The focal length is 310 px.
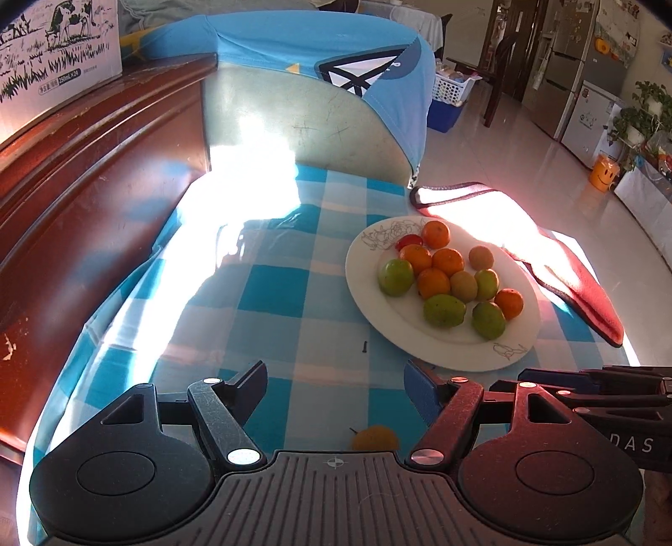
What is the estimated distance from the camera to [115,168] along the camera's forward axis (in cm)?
21.4

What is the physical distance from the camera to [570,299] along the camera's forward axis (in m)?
0.301

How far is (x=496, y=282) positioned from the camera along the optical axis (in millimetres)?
276

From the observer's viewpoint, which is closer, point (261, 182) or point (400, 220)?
point (400, 220)

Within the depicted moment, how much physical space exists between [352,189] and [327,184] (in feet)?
0.114

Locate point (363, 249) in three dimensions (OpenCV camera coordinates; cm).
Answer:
(2.7, -4.0, 30.8)

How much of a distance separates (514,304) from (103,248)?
0.382 meters

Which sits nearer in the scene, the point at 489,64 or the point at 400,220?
the point at 400,220

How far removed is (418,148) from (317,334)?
1.034ft

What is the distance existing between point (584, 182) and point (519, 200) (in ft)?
3.761

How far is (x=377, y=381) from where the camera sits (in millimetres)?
228

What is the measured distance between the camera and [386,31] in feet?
0.934

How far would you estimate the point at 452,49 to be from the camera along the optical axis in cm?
314.6

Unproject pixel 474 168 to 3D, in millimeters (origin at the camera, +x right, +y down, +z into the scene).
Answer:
(658, -580, 1312)

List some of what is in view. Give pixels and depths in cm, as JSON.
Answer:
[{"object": "white plate", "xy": [370, 318], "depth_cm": 24.8}, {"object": "blue-and-white checked tablecloth", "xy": [269, 289], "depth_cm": 27.6}]

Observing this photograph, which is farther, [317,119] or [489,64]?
[489,64]

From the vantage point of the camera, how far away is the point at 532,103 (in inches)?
102.81

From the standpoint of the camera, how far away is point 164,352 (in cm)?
22.4
